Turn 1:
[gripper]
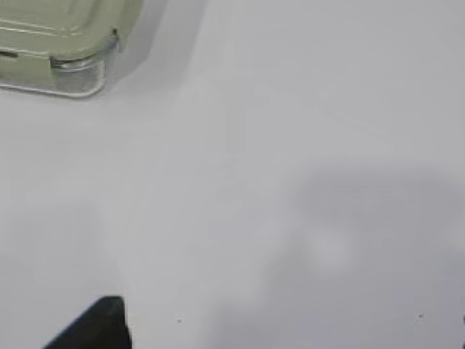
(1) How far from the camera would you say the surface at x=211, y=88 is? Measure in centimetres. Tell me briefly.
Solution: Maybe 45.9 centimetres.
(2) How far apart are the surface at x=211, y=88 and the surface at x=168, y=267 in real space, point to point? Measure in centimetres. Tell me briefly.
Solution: Straight line: 13.2 centimetres.
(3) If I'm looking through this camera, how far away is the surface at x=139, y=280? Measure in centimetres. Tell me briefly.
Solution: About 37.7 centimetres from the camera.
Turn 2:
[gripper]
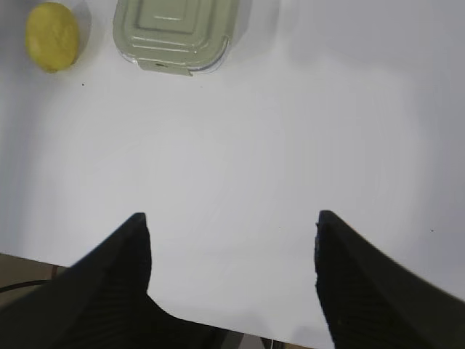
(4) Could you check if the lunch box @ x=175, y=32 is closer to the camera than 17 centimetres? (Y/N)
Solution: N
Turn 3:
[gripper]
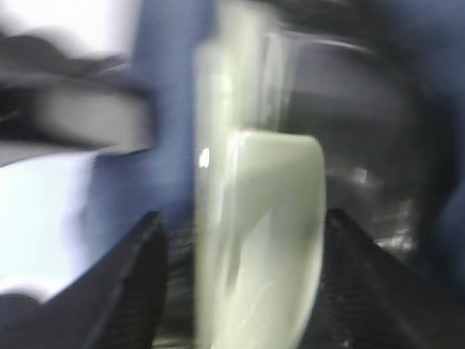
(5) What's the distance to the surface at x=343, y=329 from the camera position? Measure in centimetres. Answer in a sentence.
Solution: It's 10.5 centimetres away.
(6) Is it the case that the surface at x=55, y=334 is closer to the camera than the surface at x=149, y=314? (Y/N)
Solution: Y
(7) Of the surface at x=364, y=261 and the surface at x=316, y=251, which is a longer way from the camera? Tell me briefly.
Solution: The surface at x=316, y=251, by depth.
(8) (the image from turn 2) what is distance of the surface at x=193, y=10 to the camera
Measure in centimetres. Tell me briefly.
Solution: Around 29.6 centimetres.
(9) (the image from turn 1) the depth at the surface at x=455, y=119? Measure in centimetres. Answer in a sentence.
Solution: It's 44.7 centimetres away.
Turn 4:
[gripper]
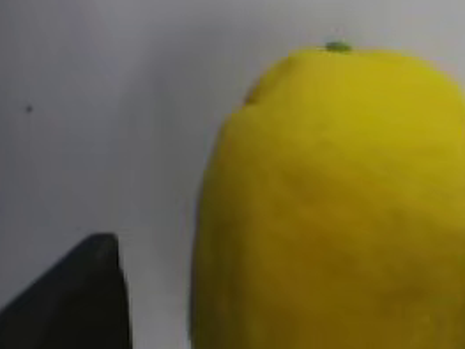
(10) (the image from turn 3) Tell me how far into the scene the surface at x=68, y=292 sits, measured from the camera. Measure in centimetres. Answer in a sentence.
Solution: It's about 8.1 centimetres away.
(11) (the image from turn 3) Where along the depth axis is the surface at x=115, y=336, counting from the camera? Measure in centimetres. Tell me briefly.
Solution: Around 8.5 centimetres.
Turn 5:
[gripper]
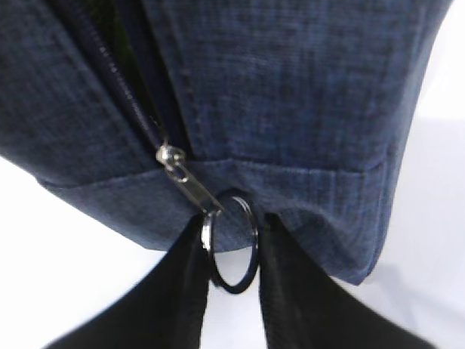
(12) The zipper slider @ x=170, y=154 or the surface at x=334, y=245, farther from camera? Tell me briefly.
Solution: The surface at x=334, y=245, I'd say.
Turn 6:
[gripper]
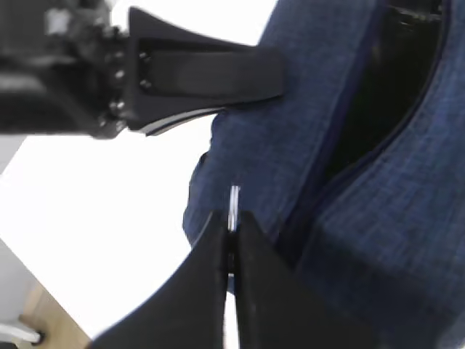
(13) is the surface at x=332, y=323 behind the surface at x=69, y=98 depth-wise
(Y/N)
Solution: N
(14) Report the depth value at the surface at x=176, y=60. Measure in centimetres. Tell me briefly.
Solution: Roughly 17.6 centimetres.
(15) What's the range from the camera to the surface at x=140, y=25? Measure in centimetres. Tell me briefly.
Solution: Around 17.0 centimetres.
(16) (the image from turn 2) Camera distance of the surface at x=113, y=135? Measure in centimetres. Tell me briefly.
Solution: Estimated at 35.9 centimetres.
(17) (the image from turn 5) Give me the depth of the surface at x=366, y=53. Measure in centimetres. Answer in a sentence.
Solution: Its depth is about 6.0 centimetres.
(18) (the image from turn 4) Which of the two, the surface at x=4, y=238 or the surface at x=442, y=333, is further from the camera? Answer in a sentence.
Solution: It's the surface at x=4, y=238.
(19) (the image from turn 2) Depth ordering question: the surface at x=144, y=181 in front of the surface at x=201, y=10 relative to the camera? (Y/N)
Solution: N
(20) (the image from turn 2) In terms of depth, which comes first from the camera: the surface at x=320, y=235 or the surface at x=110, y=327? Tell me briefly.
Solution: Closer: the surface at x=110, y=327
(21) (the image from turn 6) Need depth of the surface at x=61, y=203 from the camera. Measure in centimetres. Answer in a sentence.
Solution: It's about 51.1 centimetres away.
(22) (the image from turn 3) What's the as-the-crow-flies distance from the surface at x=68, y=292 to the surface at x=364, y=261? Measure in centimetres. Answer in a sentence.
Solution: I get 5.8 centimetres.
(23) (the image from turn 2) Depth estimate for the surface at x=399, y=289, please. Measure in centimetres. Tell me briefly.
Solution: Depth: 7.5 centimetres.
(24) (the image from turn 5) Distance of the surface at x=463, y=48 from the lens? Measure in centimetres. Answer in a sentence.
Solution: It's about 19.6 centimetres away.
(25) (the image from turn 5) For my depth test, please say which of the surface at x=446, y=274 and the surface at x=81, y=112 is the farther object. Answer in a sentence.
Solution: The surface at x=446, y=274 is farther.
